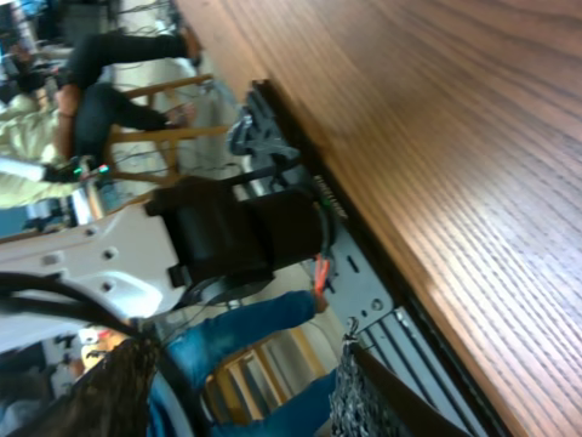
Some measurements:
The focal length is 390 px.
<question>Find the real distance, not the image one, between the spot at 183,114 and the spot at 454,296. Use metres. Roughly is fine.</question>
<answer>Around 2.19 m.</answer>
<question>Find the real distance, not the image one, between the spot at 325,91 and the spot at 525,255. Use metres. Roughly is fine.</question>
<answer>Around 0.20 m.</answer>
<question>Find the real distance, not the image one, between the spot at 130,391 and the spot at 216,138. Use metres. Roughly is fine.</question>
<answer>Around 2.27 m.</answer>
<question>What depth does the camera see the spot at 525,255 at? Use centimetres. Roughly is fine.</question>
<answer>Around 24 cm.</answer>
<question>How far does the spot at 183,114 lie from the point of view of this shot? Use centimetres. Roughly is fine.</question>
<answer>Around 224 cm.</answer>
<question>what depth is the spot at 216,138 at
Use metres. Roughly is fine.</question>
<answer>Around 2.25 m.</answer>
